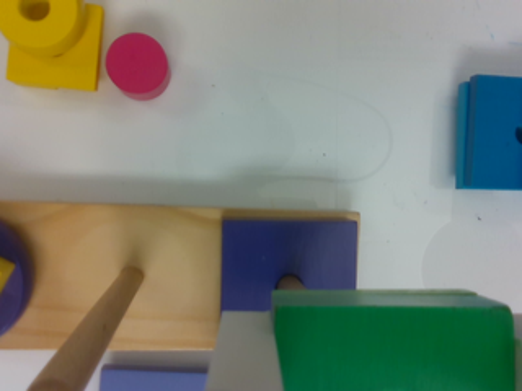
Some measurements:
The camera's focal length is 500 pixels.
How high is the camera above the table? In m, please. 0.321
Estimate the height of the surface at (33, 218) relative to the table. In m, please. 0.020
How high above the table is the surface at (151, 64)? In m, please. 0.024
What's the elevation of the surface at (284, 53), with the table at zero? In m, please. 0.000
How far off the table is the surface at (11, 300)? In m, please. 0.036
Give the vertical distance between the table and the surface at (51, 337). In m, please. 0.019
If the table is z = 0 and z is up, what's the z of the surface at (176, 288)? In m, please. 0.020
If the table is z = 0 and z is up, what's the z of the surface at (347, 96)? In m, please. 0.000
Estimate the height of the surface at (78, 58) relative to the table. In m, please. 0.018
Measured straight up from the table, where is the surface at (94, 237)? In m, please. 0.020
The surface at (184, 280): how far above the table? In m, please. 0.020
